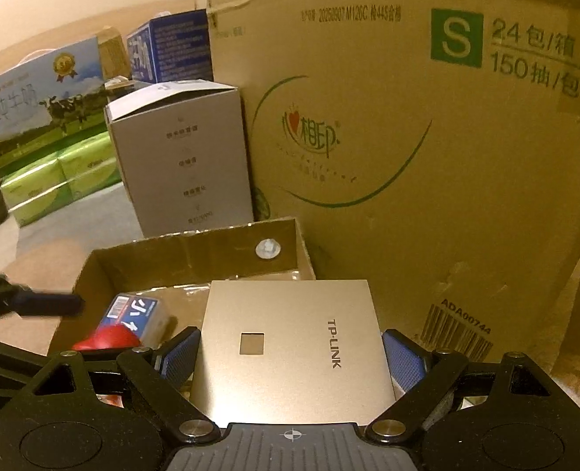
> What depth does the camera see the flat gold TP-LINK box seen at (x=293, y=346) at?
about 12.7 cm
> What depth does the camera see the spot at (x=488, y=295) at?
about 16.6 cm
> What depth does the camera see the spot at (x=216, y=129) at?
about 31.5 cm
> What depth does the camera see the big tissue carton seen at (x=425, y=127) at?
about 16.2 cm
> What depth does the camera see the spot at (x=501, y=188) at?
about 13.7 cm
